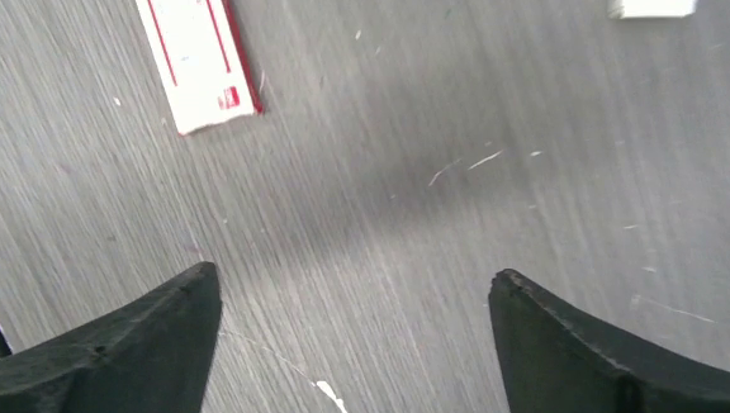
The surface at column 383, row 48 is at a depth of 0.258 m.
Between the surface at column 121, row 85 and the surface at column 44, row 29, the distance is 0.042 m.
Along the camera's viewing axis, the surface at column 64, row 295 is 0.279 m out.
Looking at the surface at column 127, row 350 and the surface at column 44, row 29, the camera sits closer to the surface at column 127, row 350.
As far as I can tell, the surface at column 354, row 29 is 0.257 m from the camera.
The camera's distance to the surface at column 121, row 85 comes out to 0.260 m.
